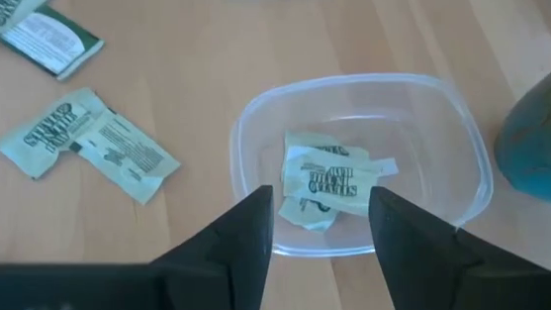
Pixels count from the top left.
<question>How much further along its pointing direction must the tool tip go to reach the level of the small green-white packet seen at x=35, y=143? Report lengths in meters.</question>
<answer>Estimated 0.090m.</answer>
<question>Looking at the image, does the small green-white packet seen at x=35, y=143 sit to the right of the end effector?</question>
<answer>no</answer>
